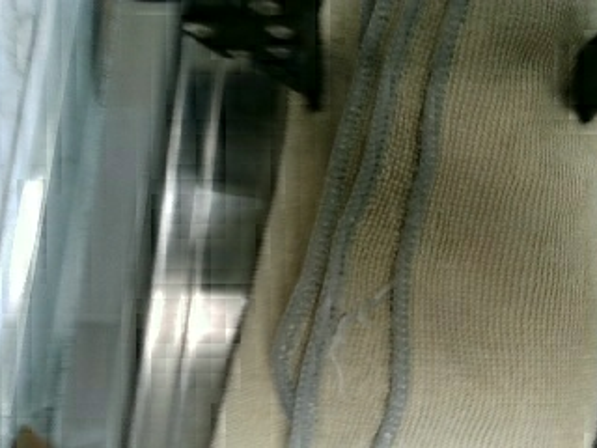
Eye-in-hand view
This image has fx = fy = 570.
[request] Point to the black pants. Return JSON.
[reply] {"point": null}
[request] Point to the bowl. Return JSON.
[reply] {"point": null}
